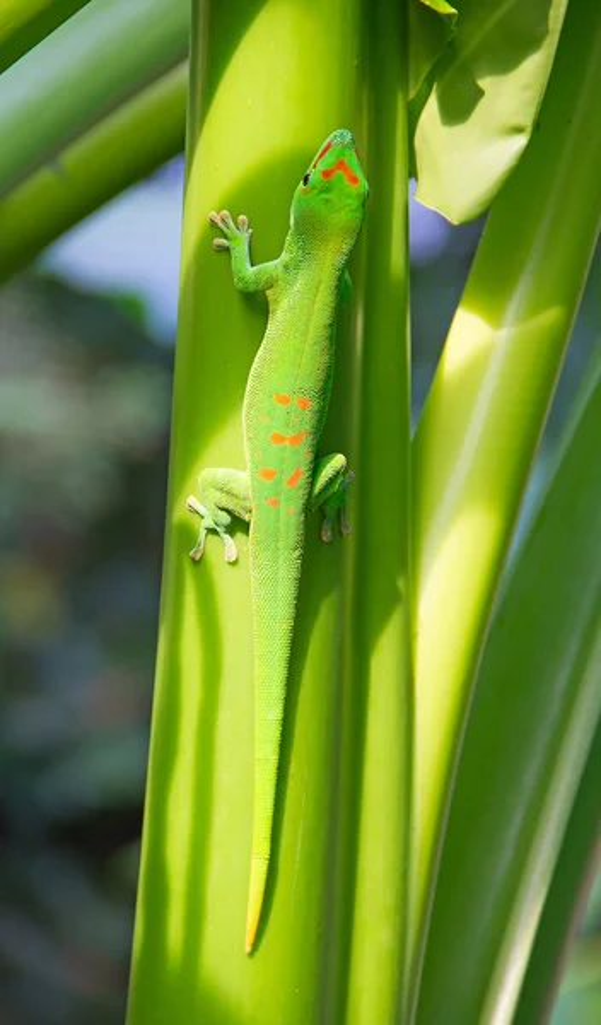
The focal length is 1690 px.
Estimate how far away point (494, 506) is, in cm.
39.9
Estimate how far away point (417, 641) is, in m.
0.40
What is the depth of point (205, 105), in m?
0.38
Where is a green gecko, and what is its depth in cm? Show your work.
Location: (282, 445)
Endpoints: (248, 950), (330, 137)
Size in pixels = √((330 − 248)² + (950 − 137)²) = 817 px
Real size ≈ 21.0 cm
Distance = focal length × real size ÷ size in pixels = 1690 × 21.0 ÷ 817 = 43.4 cm
